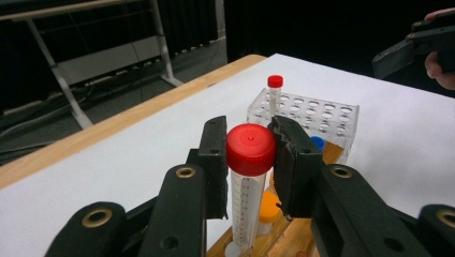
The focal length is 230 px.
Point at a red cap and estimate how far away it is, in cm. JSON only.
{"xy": [250, 144], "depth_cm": 9.1}
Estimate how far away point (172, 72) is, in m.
2.174
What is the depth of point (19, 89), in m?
1.742
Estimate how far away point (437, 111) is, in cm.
44.4
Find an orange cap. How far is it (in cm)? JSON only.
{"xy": [269, 212], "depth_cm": 16.2}
